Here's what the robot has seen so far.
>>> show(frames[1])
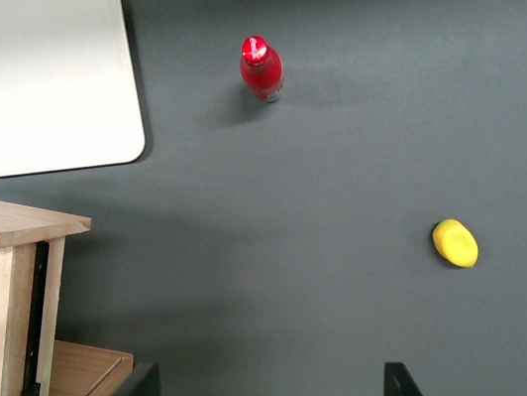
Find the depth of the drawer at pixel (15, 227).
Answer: 34.7 cm.
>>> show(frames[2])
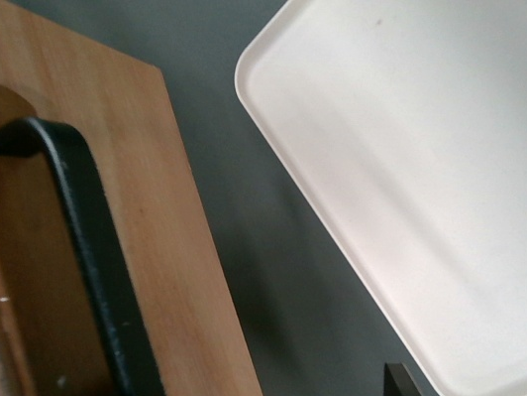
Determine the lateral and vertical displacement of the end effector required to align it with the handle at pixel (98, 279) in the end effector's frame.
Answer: 4.6 cm to the left, 4.7 cm up.
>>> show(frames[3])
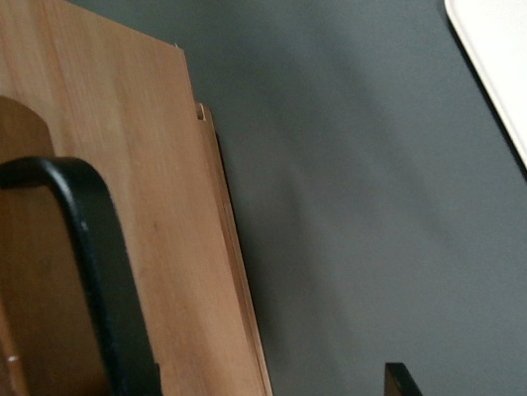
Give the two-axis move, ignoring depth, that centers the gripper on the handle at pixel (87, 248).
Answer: 4.4 cm to the left, 5.7 cm up.
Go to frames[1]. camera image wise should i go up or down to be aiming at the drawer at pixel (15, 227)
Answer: Up.
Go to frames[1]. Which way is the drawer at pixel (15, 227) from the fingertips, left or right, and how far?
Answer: 24.5 cm to the left.
